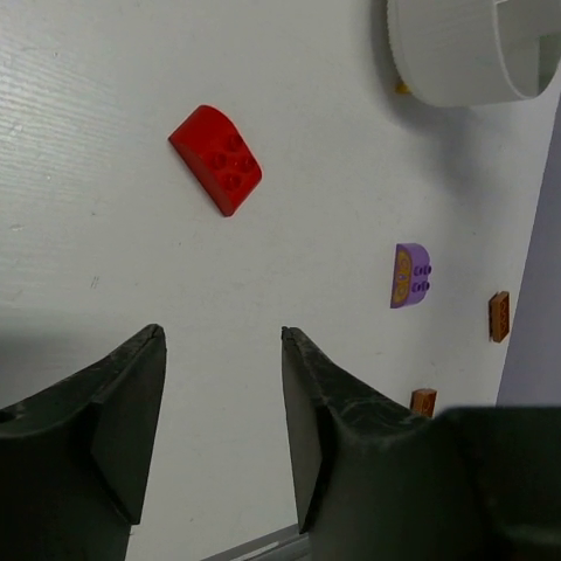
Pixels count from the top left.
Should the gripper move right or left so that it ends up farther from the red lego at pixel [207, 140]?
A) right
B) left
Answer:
A
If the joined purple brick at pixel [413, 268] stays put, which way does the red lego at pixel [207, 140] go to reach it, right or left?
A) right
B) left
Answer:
A
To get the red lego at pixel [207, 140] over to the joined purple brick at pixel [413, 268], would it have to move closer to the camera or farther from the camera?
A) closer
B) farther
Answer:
B
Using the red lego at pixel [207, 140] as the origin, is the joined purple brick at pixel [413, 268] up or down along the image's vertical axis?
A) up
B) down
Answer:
B
